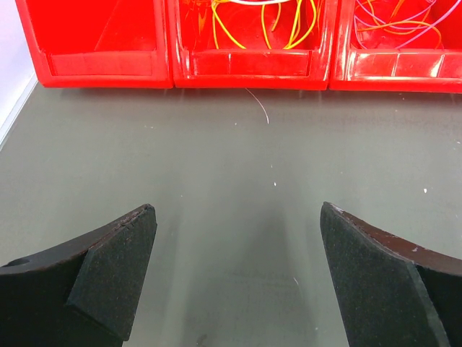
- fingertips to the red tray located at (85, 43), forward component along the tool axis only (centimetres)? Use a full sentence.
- Depth-wise, along the approach, the red tray located at (85, 43) lies in front of the fingers by 19.6 cm.
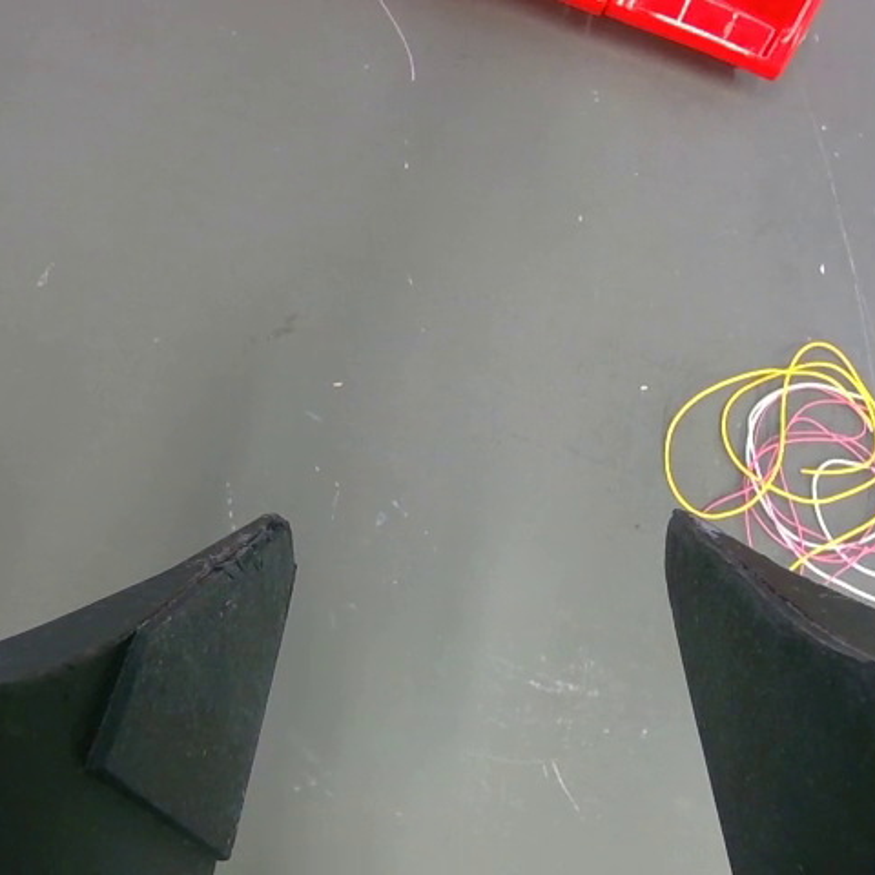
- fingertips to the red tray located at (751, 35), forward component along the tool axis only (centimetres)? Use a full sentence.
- Depth-wise, along the approach, the red tray located at (751, 35) lies in front of the fingers by 38.4 cm.
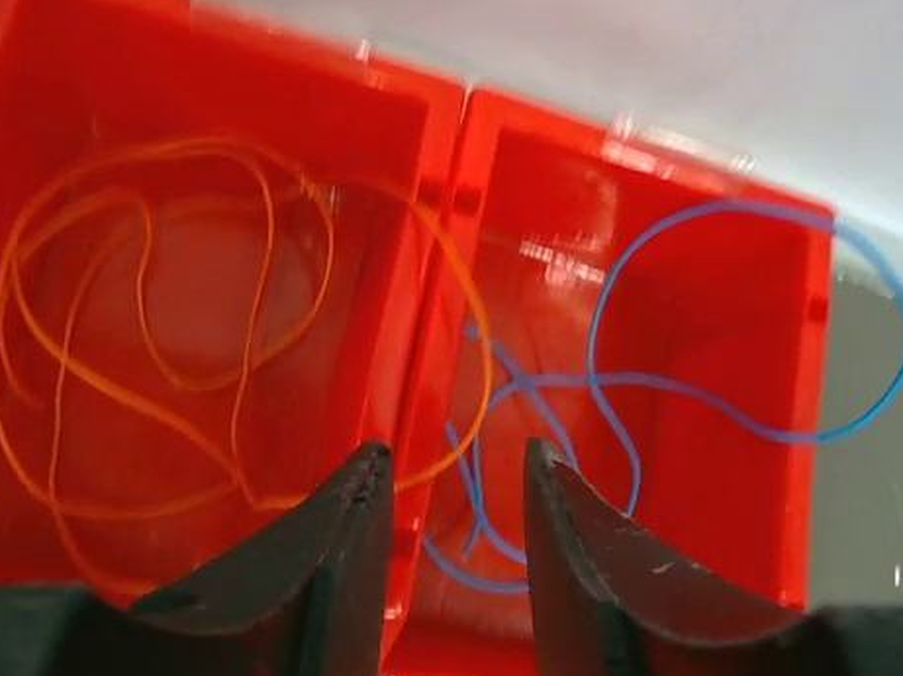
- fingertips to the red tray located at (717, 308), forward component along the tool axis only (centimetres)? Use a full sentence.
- Depth-wise, along the approach, the red tray located at (717, 308) lies in front of the fingers by 10.5 cm.
